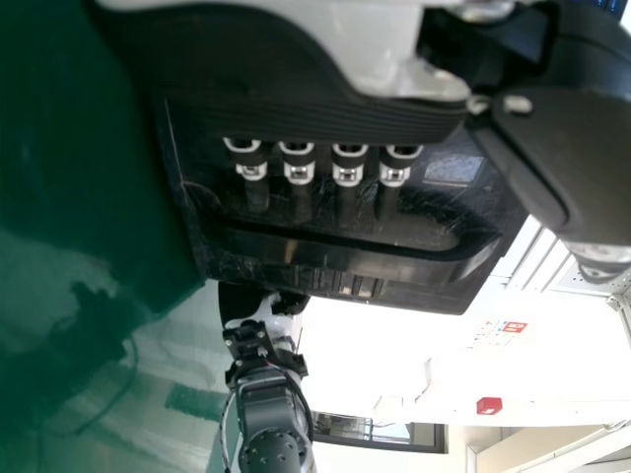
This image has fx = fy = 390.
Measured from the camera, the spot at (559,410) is 113 centimeters away.
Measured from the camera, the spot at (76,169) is 17 centimeters away.
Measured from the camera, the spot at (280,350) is 31 centimeters away.
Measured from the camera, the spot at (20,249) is 14 centimeters away.
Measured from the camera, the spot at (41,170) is 15 centimeters away.
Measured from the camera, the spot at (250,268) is 31 centimeters away.
